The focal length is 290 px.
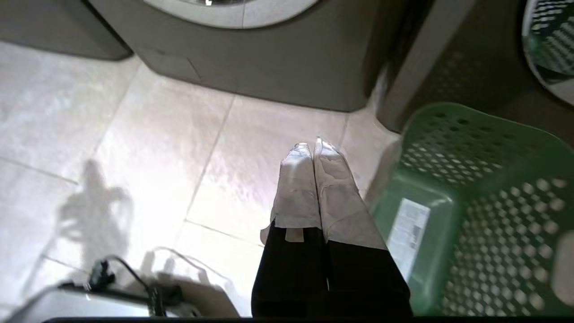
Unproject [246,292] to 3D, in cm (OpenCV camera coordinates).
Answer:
(-10.0, 32.2, 70.1)

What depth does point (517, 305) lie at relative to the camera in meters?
0.450

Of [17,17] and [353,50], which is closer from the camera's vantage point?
[353,50]

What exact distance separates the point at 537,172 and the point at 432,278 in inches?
13.02

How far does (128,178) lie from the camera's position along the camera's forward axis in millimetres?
816

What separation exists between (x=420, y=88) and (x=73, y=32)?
93.3 cm

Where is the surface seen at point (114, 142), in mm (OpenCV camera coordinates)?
(-513, -52, 853)

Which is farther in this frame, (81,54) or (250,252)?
(81,54)

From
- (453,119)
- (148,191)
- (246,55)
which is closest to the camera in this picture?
(453,119)

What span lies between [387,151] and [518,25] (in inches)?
17.05

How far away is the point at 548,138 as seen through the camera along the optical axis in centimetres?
44.5

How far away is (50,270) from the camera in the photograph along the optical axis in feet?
2.505

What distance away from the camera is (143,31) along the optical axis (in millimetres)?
682

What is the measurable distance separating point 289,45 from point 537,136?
457 mm

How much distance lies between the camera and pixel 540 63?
408 millimetres

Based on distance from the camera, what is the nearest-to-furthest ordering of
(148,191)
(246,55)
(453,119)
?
1. (453,119)
2. (246,55)
3. (148,191)

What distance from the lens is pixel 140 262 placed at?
74.6 centimetres

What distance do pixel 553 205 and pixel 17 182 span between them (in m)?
1.292

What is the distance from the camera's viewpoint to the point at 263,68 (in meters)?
0.684

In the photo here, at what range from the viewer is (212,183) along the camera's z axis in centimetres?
79.0

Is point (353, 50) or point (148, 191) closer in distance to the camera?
point (353, 50)

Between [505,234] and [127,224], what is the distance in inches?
34.78

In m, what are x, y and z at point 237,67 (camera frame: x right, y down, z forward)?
(-0.123, -0.228, 0.712)
